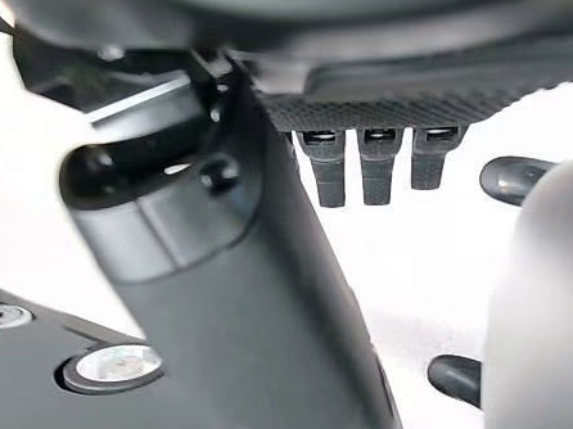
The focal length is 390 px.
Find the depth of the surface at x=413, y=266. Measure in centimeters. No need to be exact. Approximately 54 cm.
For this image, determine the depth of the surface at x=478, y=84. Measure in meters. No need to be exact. The camera is 0.06 m from the surface at x=478, y=84.
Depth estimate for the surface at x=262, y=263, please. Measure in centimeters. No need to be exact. I'd say 6 cm.
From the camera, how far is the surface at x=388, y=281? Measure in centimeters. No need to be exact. Somewhere near 56 cm.
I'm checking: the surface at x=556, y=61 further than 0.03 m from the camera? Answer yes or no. Yes
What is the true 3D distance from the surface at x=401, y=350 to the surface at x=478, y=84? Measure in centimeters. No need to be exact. Roughly 56 cm in a straight line.
